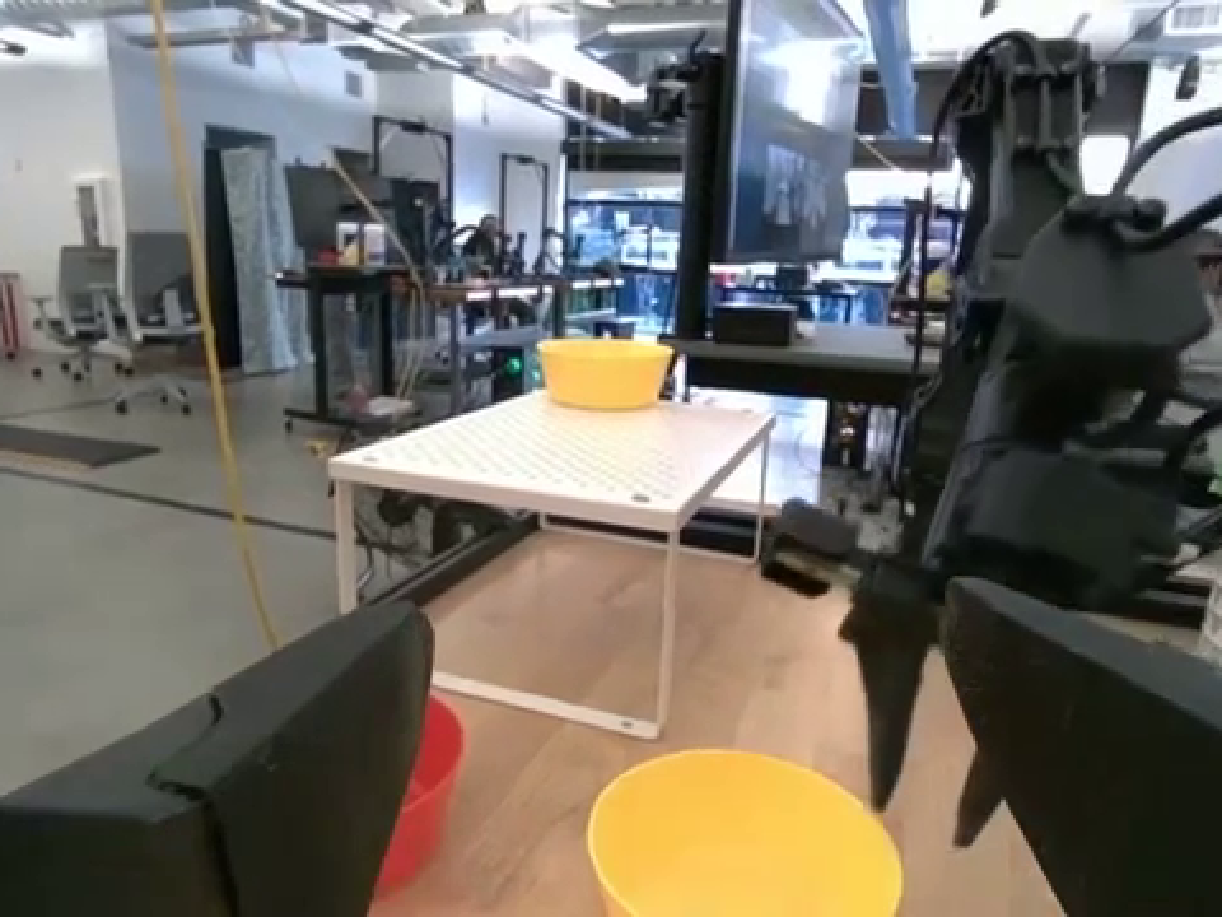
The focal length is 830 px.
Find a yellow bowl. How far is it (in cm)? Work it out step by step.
Position in the image: (747, 836)
Endpoints: (586, 832), (887, 832)
Apparent size = 887 - 586 = 301 px
Actual size ≈ 11.7 cm
Depth = focal length · actual size / apparent size = 830 · 11.7 / 301 = 32.3 cm
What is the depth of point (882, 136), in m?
4.056
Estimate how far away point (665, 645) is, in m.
0.450
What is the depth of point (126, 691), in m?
2.058
